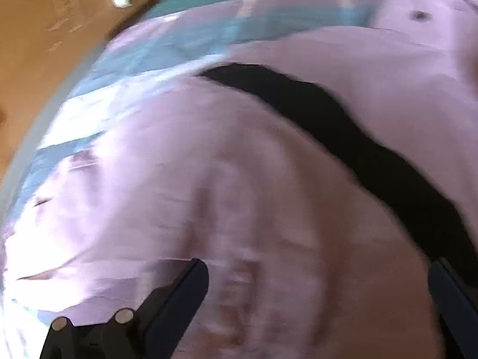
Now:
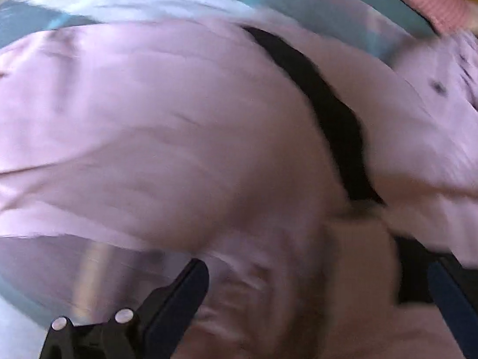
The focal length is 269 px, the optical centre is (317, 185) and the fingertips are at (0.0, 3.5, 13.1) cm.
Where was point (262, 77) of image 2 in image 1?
[215, 102]
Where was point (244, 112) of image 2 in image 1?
[200, 136]
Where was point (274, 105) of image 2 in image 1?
[225, 117]
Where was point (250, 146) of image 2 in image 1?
[204, 159]
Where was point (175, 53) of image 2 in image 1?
[154, 123]
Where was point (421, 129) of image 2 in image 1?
[419, 63]
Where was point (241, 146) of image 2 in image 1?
[196, 163]
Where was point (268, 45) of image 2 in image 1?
[218, 75]
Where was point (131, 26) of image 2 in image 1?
[125, 121]
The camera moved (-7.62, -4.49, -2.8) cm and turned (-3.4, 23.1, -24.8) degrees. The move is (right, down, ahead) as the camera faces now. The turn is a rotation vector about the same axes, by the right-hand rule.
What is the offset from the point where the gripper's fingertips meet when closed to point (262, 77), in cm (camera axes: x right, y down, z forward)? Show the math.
Same point in image 1: (215, 102)
Lens distortion: noticeable, but triangulation still works here
Corrected for the turn = (215, 102) rotated by (3.4, -23.1, 24.8) degrees = (126, -12)
Disparity in x = 126 - 262 = -136 px
Pixels from centre = 126 - 317 = -191 px
Depth = (focal length × move right - pixels from centre × move ahead) / disparity = (269 × (-7.62) - (-191) × (-2.8)) / (-136) = (-2049.78 - 534.8) / (-136) = -2584.58 / (-136) = 19.0 cm
Right of the camera ≈ -4.2 cm
Down from the camera ≈ -8.1 cm
Offset = (right, down, depth) - fingertips = (-4.2, -8.1, 19.0) - (0.0, 3.5, 13.1) = (-4.2, -11.6, 5.9) cm
If I closed now, would that point be between the fingertips? no
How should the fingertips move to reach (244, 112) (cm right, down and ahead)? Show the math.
Same point in image 1: (200, 136)
Lens distortion: noticeable, but triangulation still works here
Corrected for the turn = (200, 136) rotated by (3.4, -23.1, 24.8) degrees = (84, 14)
Disparity in x = 84 - 244 = -160 px
Pixels from centre = 84 - 317 = -233 px
Depth = (focal length × move right - pixels from centre × move ahead) / disparity = (269 × (-7.62) - (-233) × (-2.8)) / (-160) = (-2049.78 - 652.4) / (-160) = -2702.18 / (-160) = 16.9 cm
Right of the camera ≈ -4.8 cm
Down from the camera ≈ -4.8 cm
Offset = (right, down, depth) - fingertips = (-4.8, -4.8, 16.9) - (0.0, 3.5, 13.1) = (-4.8, -8.3, 3.8) cm
If I closed now, would that point be between the fingertips? no
